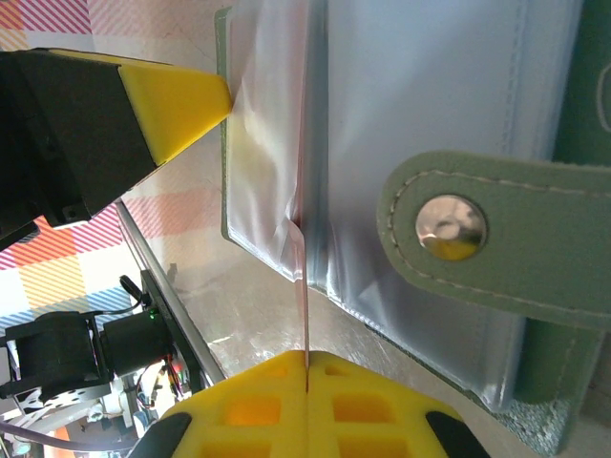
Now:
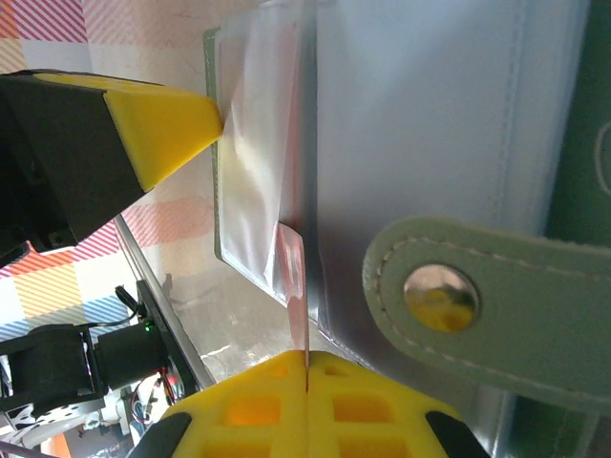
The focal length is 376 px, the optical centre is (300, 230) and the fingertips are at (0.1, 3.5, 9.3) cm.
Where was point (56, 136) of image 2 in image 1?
[71, 110]
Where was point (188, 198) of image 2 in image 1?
[194, 188]
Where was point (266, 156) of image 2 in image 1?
[278, 129]
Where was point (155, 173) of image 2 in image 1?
[167, 147]
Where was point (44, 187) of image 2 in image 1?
[59, 161]
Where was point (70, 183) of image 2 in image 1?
[84, 157]
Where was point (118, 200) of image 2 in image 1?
[131, 174]
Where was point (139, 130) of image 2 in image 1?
[152, 106]
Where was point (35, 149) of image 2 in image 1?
[51, 123]
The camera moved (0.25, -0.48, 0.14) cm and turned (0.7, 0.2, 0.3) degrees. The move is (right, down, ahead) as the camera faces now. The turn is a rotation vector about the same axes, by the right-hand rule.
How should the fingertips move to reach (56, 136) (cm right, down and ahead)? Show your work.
Match in image 1: (71, 110)
Lens distortion: too large to triangulate
Depth by eye ~ 12.6 cm
Right of the camera = (x - centre x) * depth / focal length = (56 - 300) * 12.6 / 376 = -8.2 cm
Down from the camera = (y - centre y) * depth / focal length = (136 - 230) * 12.6 / 376 = -3.1 cm
Offset = (right, down, depth) - fingertips = (-8.2, -3.1, 12.6) - (0.1, 3.5, 9.3) = (-8.3, -6.6, 3.3) cm
Is that point where the fingertips would close? no
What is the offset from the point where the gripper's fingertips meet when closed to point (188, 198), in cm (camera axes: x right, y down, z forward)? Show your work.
Match in image 1: (194, 188)
Lens distortion: small
Without the rotation = (194, 188) rotated by (-0.7, -0.2, -0.3) degrees = (193, 193)
Disparity in x = 193 - 188 = 5 px, too small to triangulate
Depth by eye ~ 24.8 cm
Right of the camera = (x - centre x) * depth / focal length = (188 - 300) * 24.8 / 376 = -7.4 cm
Down from the camera = (y - centre y) * depth / focal length = (198 - 230) * 24.8 / 376 = -2.1 cm
Offset = (right, down, depth) - fingertips = (-7.4, -2.1, 24.8) - (0.1, 3.5, 9.3) = (-7.5, -5.6, 15.5) cm
Is that point where the fingertips would close? no
